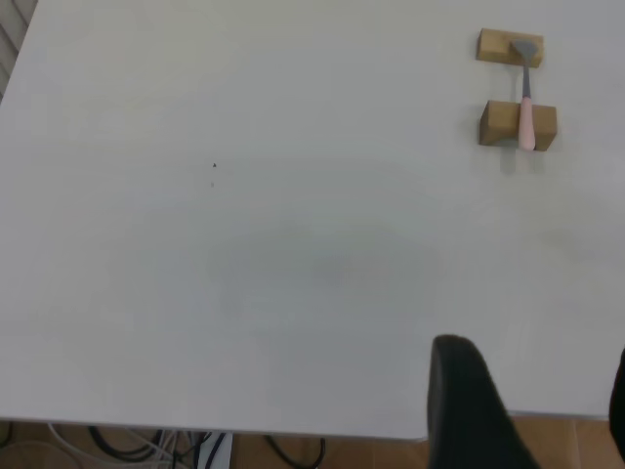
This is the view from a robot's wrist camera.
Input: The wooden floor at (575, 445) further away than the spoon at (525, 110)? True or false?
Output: true
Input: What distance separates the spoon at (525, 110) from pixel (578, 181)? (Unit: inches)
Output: Best guess: 3.2 inches.
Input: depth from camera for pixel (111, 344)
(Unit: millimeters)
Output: About 478 millimeters.
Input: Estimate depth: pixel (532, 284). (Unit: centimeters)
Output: About 49.9 centimeters.
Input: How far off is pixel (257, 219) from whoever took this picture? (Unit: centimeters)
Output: The depth is 52.6 centimeters.
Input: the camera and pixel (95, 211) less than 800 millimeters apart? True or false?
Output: true
